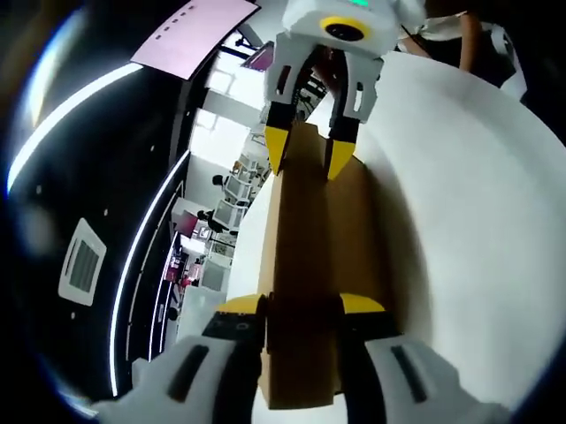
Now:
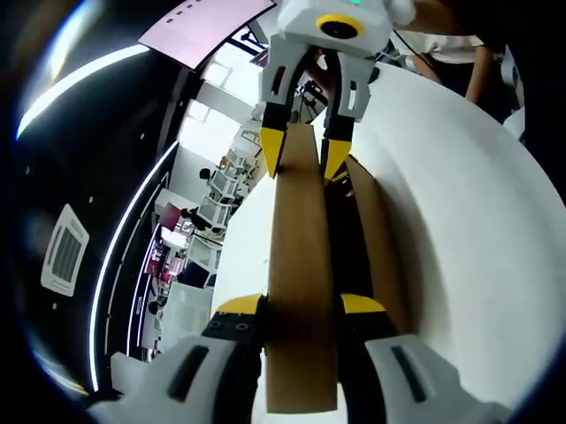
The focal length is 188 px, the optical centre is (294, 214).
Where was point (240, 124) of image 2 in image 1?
[249, 128]
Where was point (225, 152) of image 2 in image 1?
[237, 157]
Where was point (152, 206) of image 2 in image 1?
[169, 215]
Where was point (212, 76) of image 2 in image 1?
[216, 84]
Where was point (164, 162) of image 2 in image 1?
[177, 171]
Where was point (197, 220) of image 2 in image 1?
[214, 224]
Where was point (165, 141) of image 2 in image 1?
[177, 151]
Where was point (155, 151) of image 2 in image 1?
[167, 161]
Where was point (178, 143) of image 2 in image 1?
[189, 152]
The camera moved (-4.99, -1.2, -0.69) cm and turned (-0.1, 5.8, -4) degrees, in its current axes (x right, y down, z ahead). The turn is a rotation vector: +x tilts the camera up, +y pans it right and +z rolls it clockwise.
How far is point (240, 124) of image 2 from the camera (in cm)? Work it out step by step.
Match in image 1: (249, 128)
Lens distortion: too large to triangulate
Depth by eye ≈ 373.5 cm
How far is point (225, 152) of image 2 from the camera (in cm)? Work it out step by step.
Match in image 1: (237, 157)
Lens distortion: too large to triangulate
Depth by eye ≈ 414.0 cm
